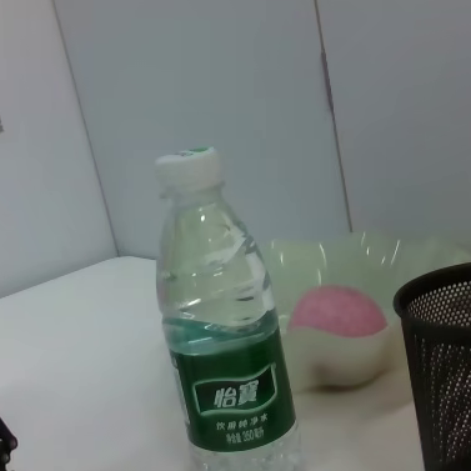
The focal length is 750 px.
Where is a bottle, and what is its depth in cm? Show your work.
Pixel: (214, 285)
Edges: (164, 334), (274, 311)
Size in pixels = √((274 − 164)² + (334 − 311)²) = 112 px
Real size ≈ 5.7 cm
Depth = focal length × real size ÷ size in pixels = 750 × 5.7 ÷ 112 = 38.2 cm
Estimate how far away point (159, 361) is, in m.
0.595
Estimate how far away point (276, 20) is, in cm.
63.9
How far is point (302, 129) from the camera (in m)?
0.656
